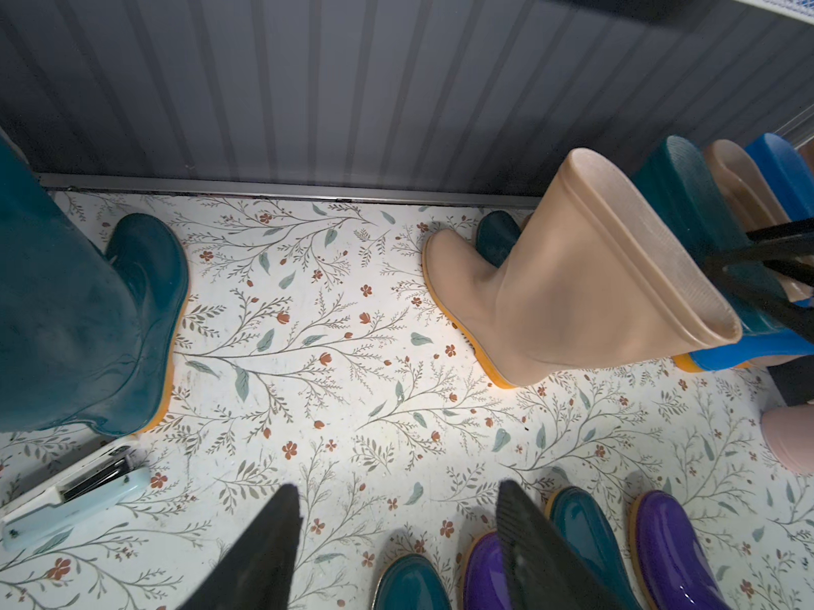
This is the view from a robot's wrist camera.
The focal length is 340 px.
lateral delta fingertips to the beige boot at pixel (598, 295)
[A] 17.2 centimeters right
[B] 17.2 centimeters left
A
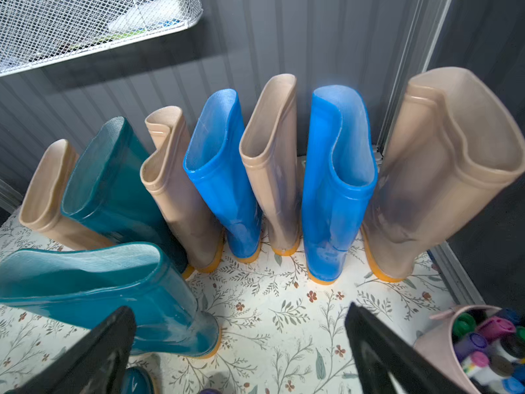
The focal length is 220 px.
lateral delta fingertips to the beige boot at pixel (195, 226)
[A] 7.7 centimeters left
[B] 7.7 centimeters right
A
